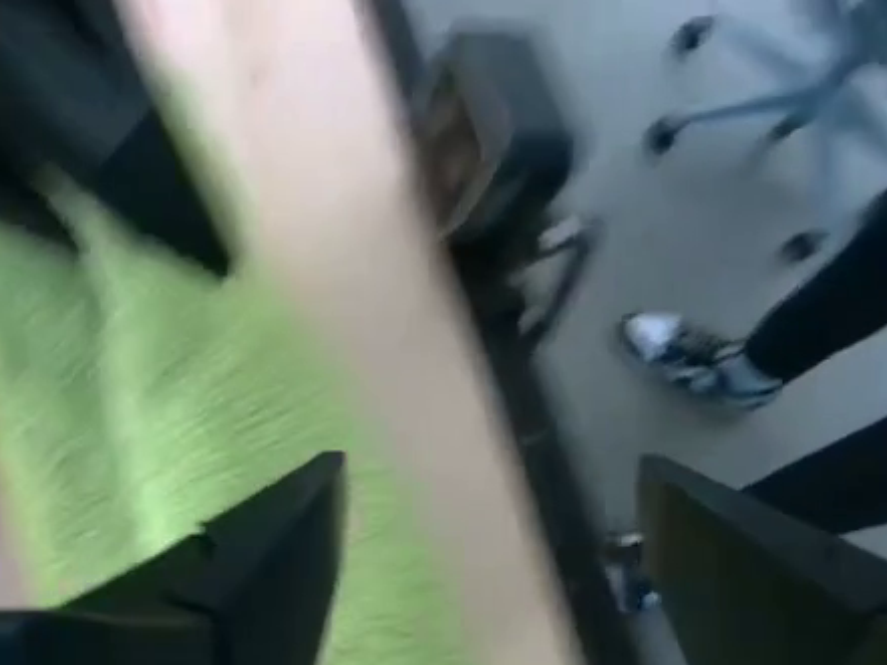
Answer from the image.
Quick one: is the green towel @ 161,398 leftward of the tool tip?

Yes

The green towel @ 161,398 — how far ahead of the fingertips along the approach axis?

6 cm

